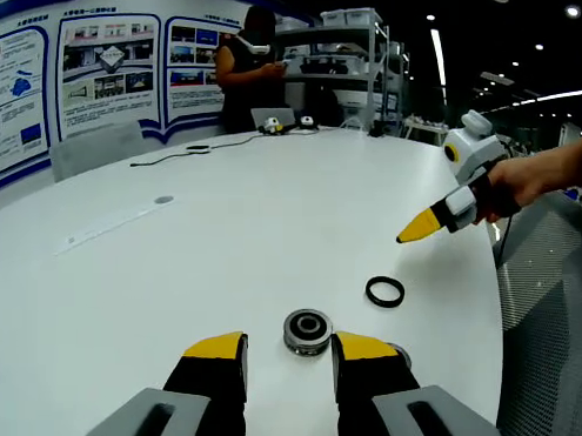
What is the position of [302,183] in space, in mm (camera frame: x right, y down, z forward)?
(27, -78, 567)

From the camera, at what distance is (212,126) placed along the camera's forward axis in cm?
237.2

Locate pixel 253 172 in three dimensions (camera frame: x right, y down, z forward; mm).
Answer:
(-98, -120, 640)

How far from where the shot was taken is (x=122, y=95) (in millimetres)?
1512

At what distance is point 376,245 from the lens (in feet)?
1.132

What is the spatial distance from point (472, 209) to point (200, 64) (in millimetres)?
2500

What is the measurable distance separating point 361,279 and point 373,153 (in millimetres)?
769

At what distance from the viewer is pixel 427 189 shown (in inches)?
22.64

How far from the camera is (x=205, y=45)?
188.7cm

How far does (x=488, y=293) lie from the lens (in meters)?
0.240

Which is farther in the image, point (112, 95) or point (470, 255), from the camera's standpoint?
point (112, 95)

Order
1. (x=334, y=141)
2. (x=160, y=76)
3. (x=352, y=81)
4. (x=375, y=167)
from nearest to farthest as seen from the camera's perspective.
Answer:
(x=375, y=167) < (x=334, y=141) < (x=160, y=76) < (x=352, y=81)

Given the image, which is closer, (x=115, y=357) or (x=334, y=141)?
(x=115, y=357)

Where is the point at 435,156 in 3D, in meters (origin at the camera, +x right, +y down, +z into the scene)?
(0.671, -0.283, 0.998)

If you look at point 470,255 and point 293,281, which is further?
point 470,255

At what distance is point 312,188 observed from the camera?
538mm

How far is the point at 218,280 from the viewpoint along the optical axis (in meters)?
0.270

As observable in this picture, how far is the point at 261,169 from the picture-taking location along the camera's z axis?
66.7 centimetres

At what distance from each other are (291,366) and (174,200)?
405mm

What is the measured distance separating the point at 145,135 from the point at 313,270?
218.3 centimetres

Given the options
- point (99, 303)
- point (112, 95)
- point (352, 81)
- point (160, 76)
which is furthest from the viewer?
point (352, 81)

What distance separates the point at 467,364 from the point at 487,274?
0.176 metres

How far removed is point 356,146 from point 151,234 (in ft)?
3.028
